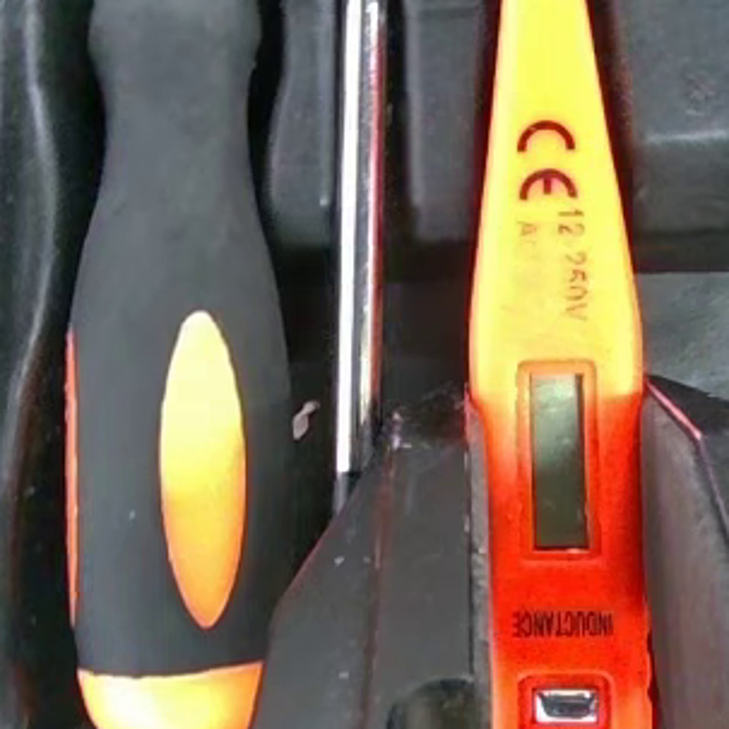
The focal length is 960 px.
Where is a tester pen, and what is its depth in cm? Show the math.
Location: (544, 265)
Edge pixels: (471, 365), (641, 359)
Apparent span = √((641 - 471)² + (365 - 359)²) = 170 px
Real span ≈ 1.6 cm
Depth = focal length × real span / apparent span = 960 × 1.6 / 170 = 9.0 cm
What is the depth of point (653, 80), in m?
0.100
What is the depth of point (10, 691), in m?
0.097
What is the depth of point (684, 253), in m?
0.109
